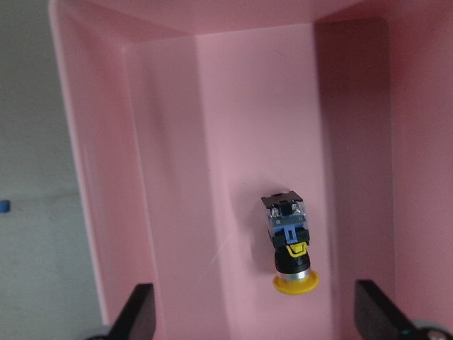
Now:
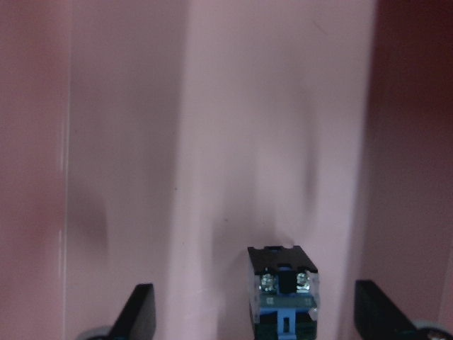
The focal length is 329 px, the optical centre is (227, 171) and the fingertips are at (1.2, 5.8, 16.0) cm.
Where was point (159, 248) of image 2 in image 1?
[206, 207]
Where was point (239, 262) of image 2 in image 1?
[258, 208]
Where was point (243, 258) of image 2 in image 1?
[259, 204]
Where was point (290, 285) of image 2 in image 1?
[288, 210]
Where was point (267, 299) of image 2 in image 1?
[276, 221]
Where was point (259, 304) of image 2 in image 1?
[272, 225]
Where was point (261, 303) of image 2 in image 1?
[273, 224]
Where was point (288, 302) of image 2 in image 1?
[289, 221]
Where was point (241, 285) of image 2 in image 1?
[261, 221]
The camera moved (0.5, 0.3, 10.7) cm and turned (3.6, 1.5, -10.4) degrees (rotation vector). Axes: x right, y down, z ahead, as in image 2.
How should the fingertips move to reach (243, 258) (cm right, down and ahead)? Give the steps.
Same point in image 1: (259, 204)
Lens distortion: small
With the camera's turn undone = (259, 204) rotated by (-3.6, -1.5, 10.4) degrees = (242, 229)
Parallax in y = 229 - 258 = -29 px
Pixels from centre = 229 - 171 = 58 px
Depth = (focal length * move down - pixels from centre * move ahead) / parallax = (329 * 0.3 - 58 * 10.7) / (-29) = (98.7 - 620.6) / (-29) = -521.9 / (-29) = 18.0 cm
Right of the camera = (x - centre x) * depth / focal length = (243 - 227) * 18.0 / 329 = 0.9 cm
Down from the camera = (y - centre y) * depth / focal length = (258 - 171) * 18.0 / 329 = 4.8 cm
Offset = (right, down, depth) - fingertips = (0.9, 4.8, 18.0) - (1.2, 5.8, 16.0) = (-0.3, -1.0, 2.0) cm
Between the fingers? no
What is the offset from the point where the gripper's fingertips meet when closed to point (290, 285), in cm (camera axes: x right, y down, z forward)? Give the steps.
Same point in image 1: (288, 210)
Lens distortion: small
With the camera's turn undone = (288, 210) rotated by (-3.6, -1.5, 10.4) degrees = (270, 241)
Parallax in y = 241 - 285 = -44 px
Pixels from centre = 241 - 171 = 70 px
Depth = (focal length * move down - pixels from centre * move ahead) / parallax = (329 * 0.3 - 70 * 10.7) / (-44) = (98.7 - 749) / (-44) = -650.3 / (-44) = 14.8 cm
Right of the camera = (x - centre x) * depth / focal length = (290 - 227) * 14.8 / 329 = 2.8 cm
Down from the camera = (y - centre y) * depth / focal length = (285 - 171) * 14.8 / 329 = 5.1 cm
Offset = (right, down, depth) - fingertips = (2.8, 5.1, 14.8) - (1.2, 5.8, 16.0) = (1.6, -0.7, -1.2) cm
Between the fingers? yes
